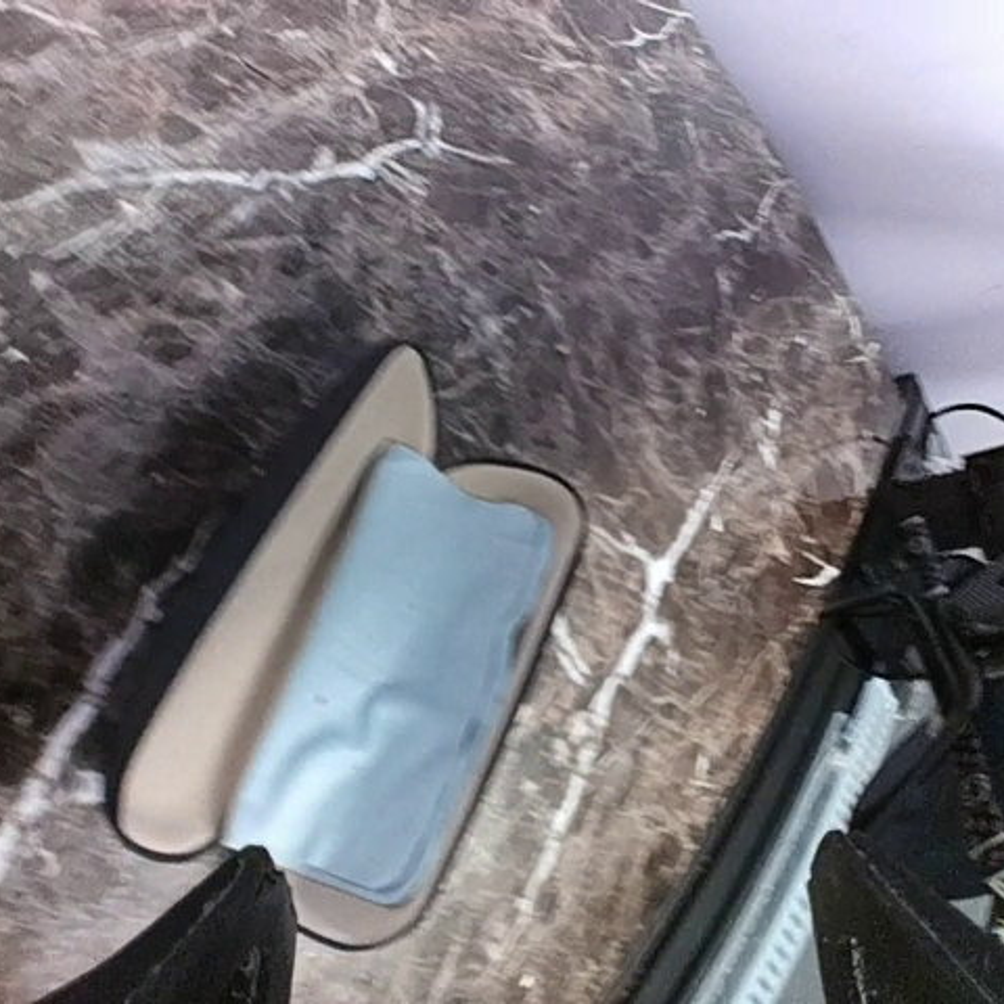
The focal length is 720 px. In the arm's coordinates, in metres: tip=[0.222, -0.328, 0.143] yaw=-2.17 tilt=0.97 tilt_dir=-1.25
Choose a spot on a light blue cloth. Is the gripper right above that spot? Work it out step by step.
Light blue cloth: at (392, 705)
Where the gripper would land: (274, 799)
Offset right in the picture ≈ 0.037 m
Offset up in the picture ≈ 0.028 m
Picture right, in the arm's axes = (cos(yaw), sin(yaw)) = (cos(-2.17), sin(-2.17)) = (-0.564, -0.826)
Picture up, in the arm's axes = (-sin(yaw), cos(yaw)) = (0.826, -0.564)
Move = offset right * picture right + offset up * picture up = 0.037 * (-0.564, -0.826) + 0.028 * (0.826, -0.564) = (0.002, -0.046) m
Goal = tip + move = (0.222, -0.328) + (0.002, -0.046) = (0.224, -0.374) m
Length of the move = sqrt(0.002^2 + (-0.046)^2) = 0.046 m
Lined up (within 0.02 m)? 0.046 >= 0.02, so no
